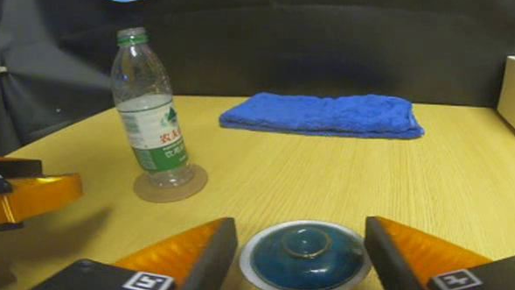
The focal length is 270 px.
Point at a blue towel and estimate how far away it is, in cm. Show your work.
Location: (353, 116)
Edge pixels: (225, 112), (414, 117)
Span in pixels = sqrt((414 - 225)**2 + (117 - 112)**2) = 189 px
Physical span ~ 32.0 cm
Depth = focal length * physical span / span in pixels = 270 * 32.0 / 189 = 45.7 cm
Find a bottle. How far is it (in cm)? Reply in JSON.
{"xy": [140, 79], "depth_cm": 21.6}
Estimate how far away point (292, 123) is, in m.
0.415
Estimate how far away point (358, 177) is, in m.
0.293
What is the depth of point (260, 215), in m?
0.238
